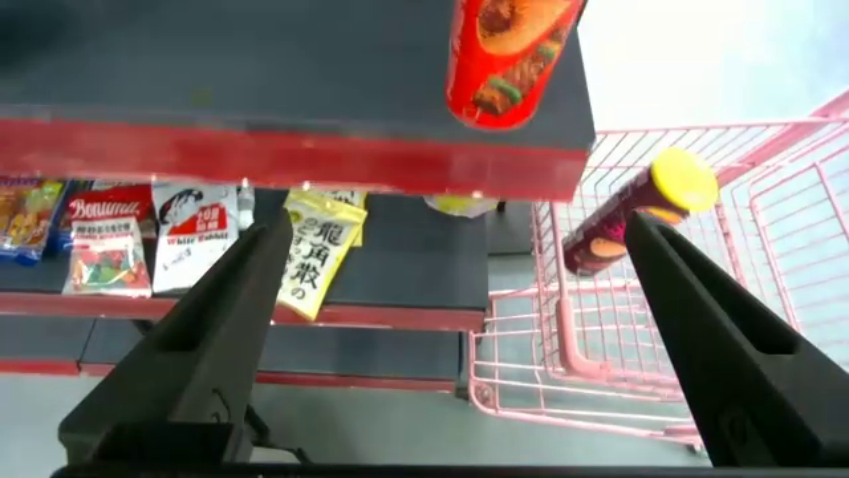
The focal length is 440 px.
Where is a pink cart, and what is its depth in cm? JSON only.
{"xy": [571, 367], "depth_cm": 41.8}
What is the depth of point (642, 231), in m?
0.116
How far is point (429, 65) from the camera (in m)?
0.301
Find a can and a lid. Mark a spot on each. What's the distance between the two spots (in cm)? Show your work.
Can: pixel (508, 32), depth ≈ 21.9 cm
Lid: pixel (682, 174), depth ≈ 41.8 cm
Gap across the image ≈ 21.4 cm
Depth gap = 41.8 - 21.9 = 19.9 cm
Straight-line distance = √(gap across the image² + depth gap²) = √(21.4² + 19.9²) = 29.2 cm
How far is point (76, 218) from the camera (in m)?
0.651
